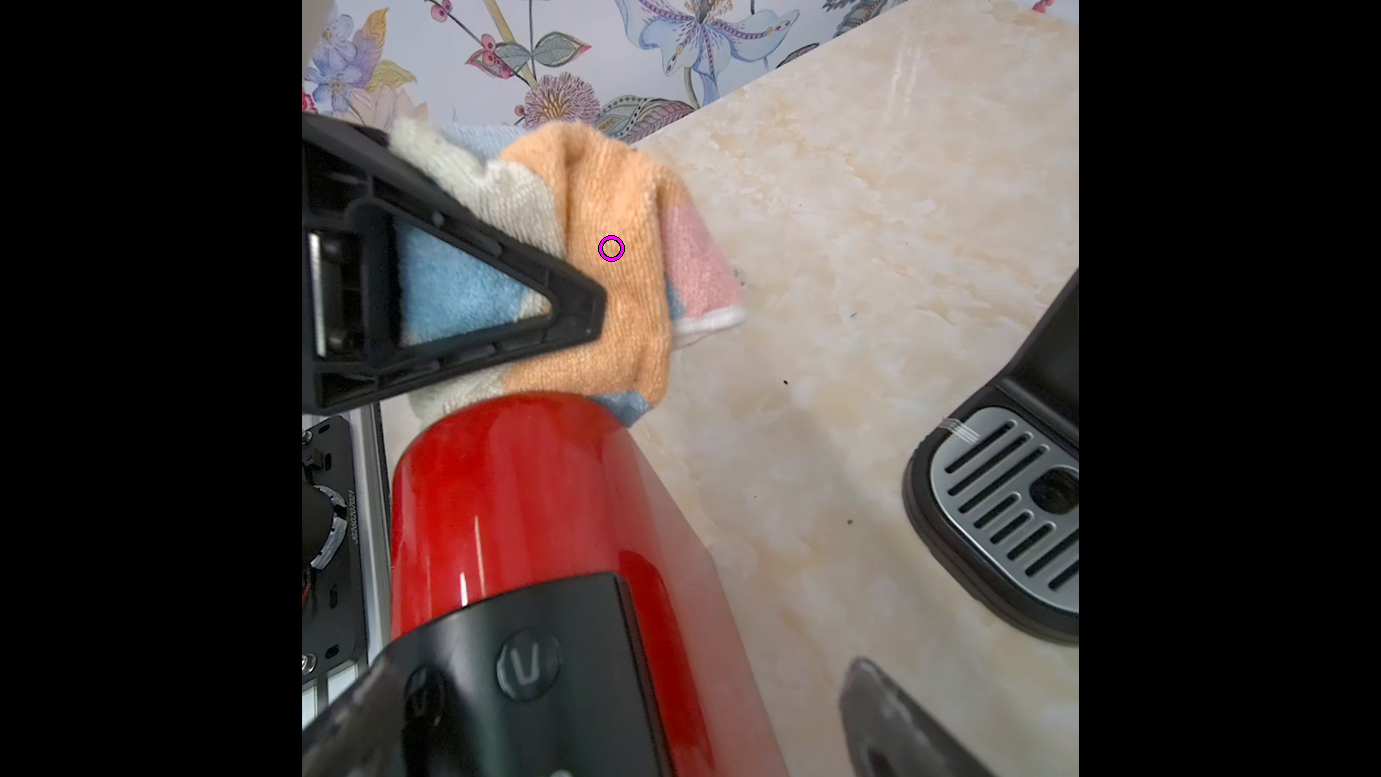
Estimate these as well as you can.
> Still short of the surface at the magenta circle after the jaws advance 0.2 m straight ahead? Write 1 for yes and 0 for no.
0
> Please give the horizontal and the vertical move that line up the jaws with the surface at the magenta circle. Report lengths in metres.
0.004 m to the left and 0.068 m up
